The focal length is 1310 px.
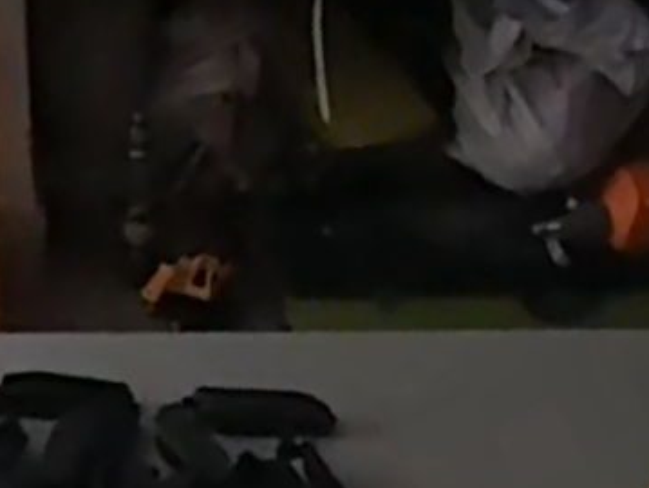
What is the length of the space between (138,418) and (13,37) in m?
1.25

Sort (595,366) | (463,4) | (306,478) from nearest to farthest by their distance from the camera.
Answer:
(306,478), (595,366), (463,4)

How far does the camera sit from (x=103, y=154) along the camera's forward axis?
1924 mm

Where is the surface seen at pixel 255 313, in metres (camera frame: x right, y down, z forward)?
(-0.102, 0.104, 1.948)

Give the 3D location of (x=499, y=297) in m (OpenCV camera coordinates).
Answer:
(0.247, 0.076, 1.852)

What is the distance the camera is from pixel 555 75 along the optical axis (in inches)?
70.77

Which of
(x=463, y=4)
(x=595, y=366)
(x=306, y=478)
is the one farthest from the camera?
(x=463, y=4)

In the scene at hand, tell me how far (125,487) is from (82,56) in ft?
4.35

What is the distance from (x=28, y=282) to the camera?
1.95 m

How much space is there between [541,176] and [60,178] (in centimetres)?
69.8

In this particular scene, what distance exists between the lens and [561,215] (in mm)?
1843

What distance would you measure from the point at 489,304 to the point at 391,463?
123.5 centimetres

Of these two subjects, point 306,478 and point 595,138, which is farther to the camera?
point 595,138

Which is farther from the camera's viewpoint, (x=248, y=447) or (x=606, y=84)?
(x=606, y=84)

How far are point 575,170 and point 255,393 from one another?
1.22m

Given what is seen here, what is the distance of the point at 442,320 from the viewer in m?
1.85

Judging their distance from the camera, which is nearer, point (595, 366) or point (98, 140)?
point (595, 366)

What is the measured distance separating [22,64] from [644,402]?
130.5cm

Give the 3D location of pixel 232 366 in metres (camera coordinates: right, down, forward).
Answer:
(-0.049, 0.065, 0.700)

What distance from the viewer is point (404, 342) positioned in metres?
0.72

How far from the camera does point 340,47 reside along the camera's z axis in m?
1.79

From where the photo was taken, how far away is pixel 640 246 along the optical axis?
1.87m

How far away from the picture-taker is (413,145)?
184.4 centimetres
